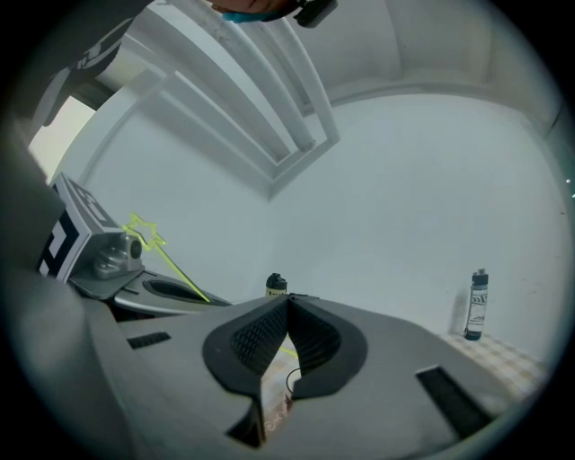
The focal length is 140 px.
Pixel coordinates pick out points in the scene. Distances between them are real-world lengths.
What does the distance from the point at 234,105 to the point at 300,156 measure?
59.2 cm

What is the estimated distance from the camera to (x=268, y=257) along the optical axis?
848 mm

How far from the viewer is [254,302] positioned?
93mm

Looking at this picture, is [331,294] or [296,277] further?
[296,277]

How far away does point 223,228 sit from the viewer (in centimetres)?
67.6

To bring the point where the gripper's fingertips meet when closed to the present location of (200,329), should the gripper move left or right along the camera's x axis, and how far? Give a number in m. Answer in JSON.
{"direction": "left", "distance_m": 0.033}

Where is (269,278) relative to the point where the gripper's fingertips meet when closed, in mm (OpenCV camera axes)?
(-73, 154, 426)

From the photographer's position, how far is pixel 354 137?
30.42 inches

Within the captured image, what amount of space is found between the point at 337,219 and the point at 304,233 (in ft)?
0.652

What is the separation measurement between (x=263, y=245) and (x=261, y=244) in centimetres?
1.6

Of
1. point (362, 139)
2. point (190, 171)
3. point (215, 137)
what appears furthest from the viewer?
point (362, 139)

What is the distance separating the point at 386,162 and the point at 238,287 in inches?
43.42

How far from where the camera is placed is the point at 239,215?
2.522 ft

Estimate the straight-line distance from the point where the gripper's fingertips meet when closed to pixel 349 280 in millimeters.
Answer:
570

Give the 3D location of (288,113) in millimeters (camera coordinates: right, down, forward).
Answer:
(1, -706, 695)

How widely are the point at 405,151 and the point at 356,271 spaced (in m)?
0.730

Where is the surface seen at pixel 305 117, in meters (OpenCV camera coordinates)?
(0.162, -1.100, 1.129)

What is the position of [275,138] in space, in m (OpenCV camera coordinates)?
(-0.103, -0.682, 0.932)

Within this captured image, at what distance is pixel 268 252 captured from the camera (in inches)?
33.80

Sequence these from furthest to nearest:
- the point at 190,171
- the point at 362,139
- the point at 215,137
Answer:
the point at 362,139 → the point at 215,137 → the point at 190,171

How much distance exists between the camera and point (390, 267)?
491 mm

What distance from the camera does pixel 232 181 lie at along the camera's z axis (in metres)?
0.733

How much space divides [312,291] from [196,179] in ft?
2.601

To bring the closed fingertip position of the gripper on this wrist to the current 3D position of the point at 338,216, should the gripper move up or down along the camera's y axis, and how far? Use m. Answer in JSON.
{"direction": "up", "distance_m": 0.108}

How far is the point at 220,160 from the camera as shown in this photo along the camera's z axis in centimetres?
66.7

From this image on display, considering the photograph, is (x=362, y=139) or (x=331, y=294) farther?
(x=362, y=139)
